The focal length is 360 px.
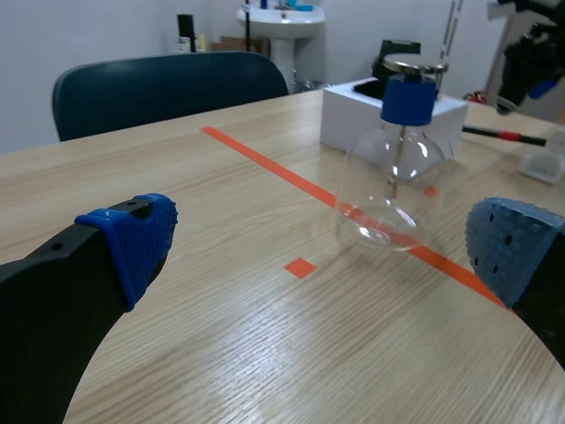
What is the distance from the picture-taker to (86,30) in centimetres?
130.5

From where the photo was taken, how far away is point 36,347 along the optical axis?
0.066m

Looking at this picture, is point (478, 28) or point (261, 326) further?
point (478, 28)

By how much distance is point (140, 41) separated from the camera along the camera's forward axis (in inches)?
61.94

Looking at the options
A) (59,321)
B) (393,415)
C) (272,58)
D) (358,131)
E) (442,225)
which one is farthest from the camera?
(272,58)

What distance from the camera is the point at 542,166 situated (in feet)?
1.524

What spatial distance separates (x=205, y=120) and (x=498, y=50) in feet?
8.733

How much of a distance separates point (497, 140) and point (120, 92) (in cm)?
60.3

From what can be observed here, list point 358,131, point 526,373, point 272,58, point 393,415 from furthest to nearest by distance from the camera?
1. point 272,58
2. point 358,131
3. point 526,373
4. point 393,415

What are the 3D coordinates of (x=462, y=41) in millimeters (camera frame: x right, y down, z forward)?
(1240, -1175, 2477)

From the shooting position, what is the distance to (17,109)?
1156mm

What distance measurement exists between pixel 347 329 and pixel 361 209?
0.103m

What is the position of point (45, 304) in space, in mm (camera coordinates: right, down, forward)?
(-44, 17, 67)

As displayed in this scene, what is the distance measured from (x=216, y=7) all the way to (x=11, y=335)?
237.6 centimetres

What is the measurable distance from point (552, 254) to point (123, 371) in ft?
0.731

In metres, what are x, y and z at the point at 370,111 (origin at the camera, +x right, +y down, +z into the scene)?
(0.108, -0.123, 0.445)

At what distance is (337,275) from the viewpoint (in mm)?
294

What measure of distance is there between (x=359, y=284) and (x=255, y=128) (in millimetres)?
351

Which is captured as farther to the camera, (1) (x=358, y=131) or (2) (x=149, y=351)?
(1) (x=358, y=131)

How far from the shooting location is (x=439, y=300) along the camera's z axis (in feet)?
0.906

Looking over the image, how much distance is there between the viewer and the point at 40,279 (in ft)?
0.215

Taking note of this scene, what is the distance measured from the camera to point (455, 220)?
372 mm

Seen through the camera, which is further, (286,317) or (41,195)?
(41,195)
